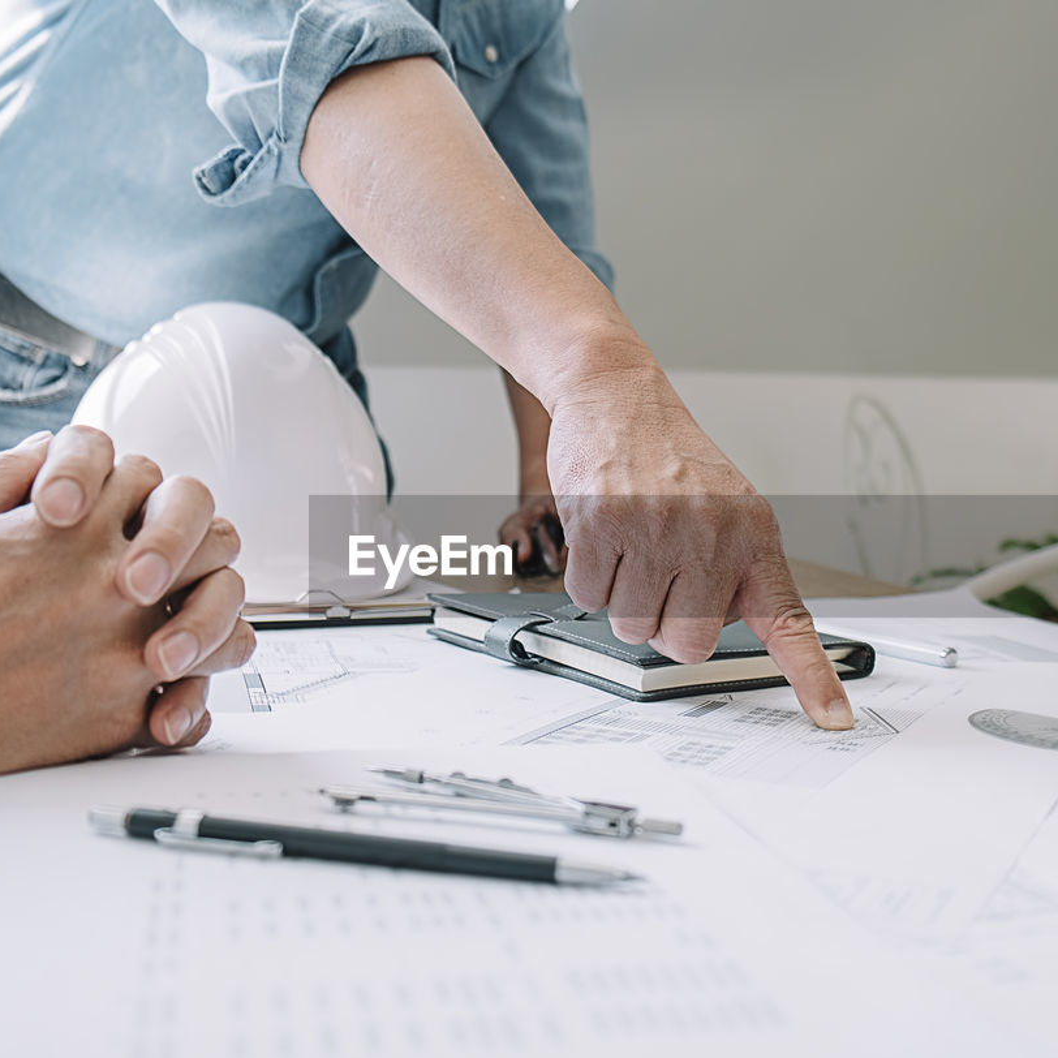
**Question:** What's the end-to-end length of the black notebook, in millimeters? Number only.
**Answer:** 204

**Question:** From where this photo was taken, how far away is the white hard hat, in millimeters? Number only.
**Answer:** 844

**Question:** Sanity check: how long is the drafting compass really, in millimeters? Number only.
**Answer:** 113

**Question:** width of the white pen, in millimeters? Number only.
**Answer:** 10

